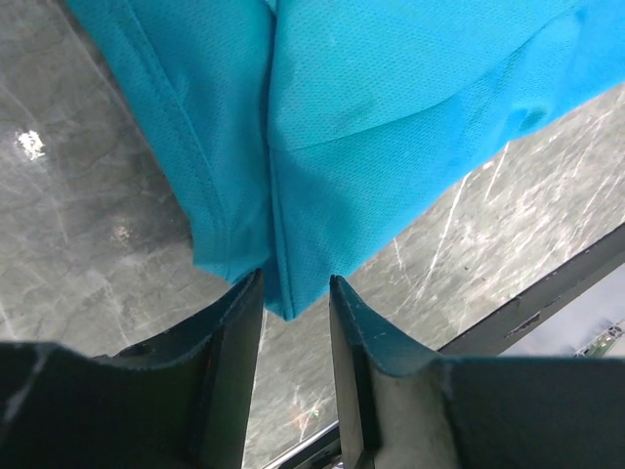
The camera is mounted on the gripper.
Question: how far the cloth at (307,124) from gripper fingers
[mm]
Answer: about 59 mm

